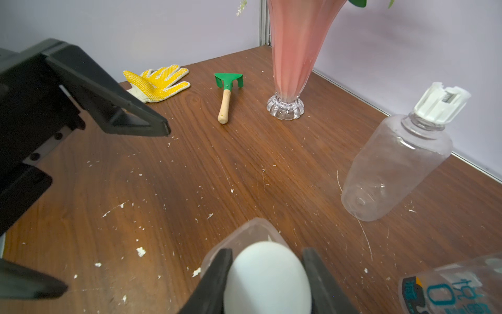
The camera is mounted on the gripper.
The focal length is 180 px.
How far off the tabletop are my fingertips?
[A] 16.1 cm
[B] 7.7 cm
A
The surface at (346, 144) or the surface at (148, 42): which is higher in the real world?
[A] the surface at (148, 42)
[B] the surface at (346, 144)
A
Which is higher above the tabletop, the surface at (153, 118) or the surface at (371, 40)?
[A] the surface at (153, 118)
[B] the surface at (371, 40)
A
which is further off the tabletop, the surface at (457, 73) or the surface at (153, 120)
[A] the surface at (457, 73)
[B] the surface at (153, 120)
B
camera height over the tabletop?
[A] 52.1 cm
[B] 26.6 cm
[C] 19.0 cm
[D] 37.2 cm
B
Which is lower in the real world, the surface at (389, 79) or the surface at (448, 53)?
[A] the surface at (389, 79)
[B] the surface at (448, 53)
A
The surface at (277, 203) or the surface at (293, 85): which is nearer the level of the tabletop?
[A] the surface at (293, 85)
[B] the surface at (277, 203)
B
